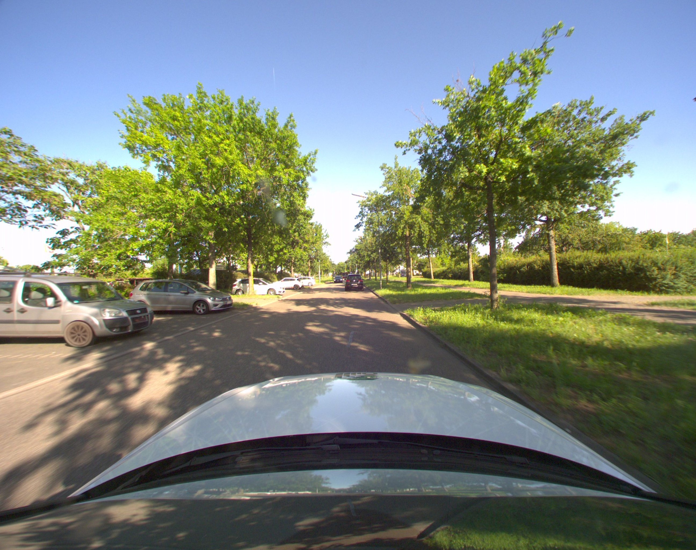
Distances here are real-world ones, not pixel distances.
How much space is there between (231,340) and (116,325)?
3.03 metres

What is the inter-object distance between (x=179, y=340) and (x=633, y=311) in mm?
12553

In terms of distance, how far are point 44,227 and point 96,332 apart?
10999 mm

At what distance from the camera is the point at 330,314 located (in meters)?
10.0

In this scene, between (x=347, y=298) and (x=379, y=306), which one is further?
(x=347, y=298)

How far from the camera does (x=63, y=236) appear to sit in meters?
14.4

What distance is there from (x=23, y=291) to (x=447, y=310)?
1139 cm

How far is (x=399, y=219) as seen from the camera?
20.8 meters

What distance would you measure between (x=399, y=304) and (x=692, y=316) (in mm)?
8617

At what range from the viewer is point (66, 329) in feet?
21.2

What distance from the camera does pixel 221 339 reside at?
6709 millimetres

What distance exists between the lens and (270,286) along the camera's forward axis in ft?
70.9

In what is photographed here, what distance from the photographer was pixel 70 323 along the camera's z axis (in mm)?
6437

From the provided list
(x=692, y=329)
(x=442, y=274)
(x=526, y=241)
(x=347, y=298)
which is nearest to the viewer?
(x=692, y=329)

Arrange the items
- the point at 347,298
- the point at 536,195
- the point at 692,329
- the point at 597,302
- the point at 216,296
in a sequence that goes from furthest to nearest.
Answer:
the point at 347,298 → the point at 216,296 → the point at 597,302 → the point at 536,195 → the point at 692,329

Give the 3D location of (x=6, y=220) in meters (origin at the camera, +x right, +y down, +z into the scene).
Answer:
(-14.76, -2.25, 11.10)

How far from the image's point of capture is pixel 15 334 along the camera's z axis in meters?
6.44

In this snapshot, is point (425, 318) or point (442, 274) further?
point (442, 274)

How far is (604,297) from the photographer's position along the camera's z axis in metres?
10.6

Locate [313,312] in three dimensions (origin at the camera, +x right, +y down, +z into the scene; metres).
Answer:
(-1.62, 1.58, 10.67)

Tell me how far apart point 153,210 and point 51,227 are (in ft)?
21.6

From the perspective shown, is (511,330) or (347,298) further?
(347,298)

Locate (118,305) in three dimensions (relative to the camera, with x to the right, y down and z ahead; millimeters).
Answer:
(-6235, 841, 6931)
